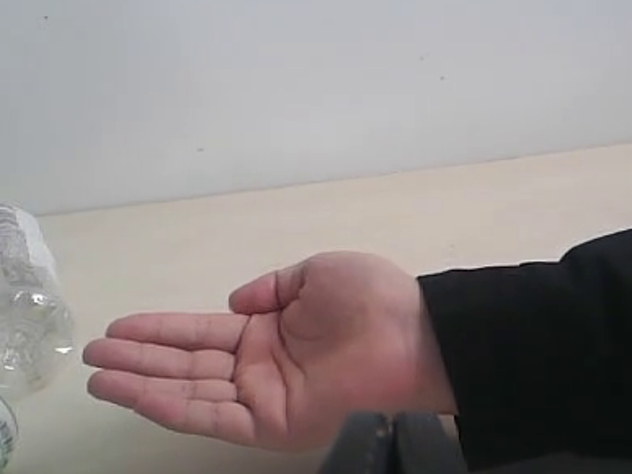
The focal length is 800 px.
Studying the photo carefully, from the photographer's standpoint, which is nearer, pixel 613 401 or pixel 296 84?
pixel 613 401

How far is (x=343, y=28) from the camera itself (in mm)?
603

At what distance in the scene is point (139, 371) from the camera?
33.6cm

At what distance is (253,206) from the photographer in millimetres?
641

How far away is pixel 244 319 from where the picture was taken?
34.5 cm

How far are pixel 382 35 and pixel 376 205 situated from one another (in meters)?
0.13

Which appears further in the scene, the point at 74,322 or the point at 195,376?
the point at 74,322

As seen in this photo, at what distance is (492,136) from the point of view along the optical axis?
2.163 ft

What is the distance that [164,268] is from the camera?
0.57 m

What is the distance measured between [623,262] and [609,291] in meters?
0.01

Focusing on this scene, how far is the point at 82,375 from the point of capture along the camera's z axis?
1.583ft

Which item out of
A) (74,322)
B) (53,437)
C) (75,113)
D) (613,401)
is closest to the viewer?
(613,401)

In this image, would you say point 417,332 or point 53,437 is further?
point 53,437

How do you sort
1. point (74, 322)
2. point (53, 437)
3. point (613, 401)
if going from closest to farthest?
point (613, 401)
point (53, 437)
point (74, 322)

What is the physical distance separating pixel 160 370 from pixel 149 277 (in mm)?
242

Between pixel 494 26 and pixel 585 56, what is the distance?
0.268 feet

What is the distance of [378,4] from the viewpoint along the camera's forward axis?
59.5 centimetres

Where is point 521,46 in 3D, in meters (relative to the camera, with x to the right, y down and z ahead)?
(0.160, -0.149, 0.619)

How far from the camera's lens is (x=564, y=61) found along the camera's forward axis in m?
0.63

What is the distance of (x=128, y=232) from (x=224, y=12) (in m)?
0.18

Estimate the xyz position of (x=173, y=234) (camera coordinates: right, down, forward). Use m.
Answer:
(-0.106, -0.002, 0.616)

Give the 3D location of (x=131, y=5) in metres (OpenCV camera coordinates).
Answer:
(-0.128, -0.162, 0.584)

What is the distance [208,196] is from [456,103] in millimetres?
215
